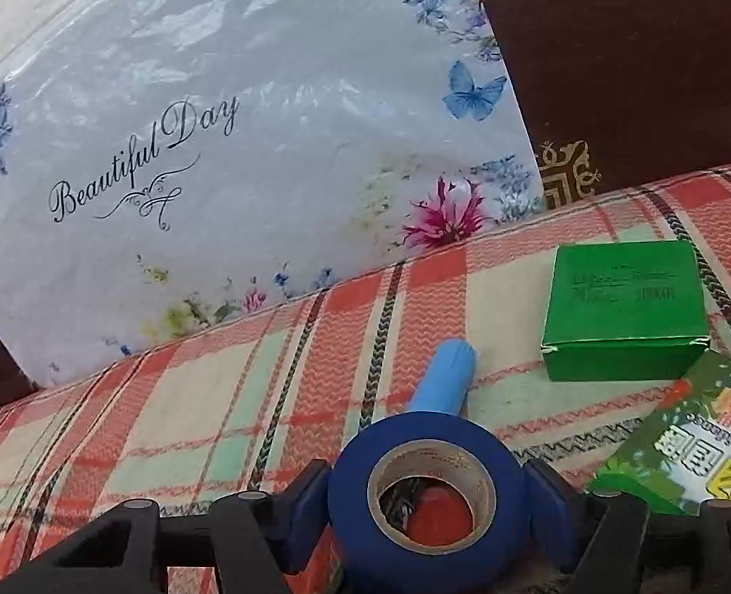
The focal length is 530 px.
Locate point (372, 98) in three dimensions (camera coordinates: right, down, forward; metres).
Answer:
(0.002, -0.112, 0.281)

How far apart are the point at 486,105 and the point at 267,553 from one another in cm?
26.4

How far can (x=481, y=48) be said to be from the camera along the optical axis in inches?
10.25

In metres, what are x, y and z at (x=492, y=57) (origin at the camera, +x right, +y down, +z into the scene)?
(0.066, -0.133, 0.262)

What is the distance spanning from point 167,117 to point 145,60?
4.1 centimetres

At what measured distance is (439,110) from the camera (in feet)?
0.920

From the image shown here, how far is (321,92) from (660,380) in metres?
0.228

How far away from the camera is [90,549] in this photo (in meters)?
0.072

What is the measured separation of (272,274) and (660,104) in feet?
0.867

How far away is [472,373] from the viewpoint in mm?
193

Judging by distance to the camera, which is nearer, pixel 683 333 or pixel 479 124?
pixel 683 333

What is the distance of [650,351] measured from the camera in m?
0.152

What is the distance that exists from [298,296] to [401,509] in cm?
21.1

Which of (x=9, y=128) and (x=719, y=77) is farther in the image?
(x=9, y=128)

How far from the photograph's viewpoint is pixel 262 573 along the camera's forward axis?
67mm

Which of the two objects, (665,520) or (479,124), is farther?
(479,124)

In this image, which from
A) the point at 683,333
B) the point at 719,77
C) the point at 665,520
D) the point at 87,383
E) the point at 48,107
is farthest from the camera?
the point at 87,383

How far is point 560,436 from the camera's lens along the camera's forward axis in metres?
0.156

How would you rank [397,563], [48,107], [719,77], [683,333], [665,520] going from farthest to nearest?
[48,107] → [719,77] → [683,333] → [397,563] → [665,520]

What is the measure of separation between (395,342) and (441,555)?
13.2 cm

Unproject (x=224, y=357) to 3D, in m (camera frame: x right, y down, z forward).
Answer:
(-0.081, 0.033, 0.292)

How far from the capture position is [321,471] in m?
0.123

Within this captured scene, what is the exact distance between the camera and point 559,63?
0.258 metres
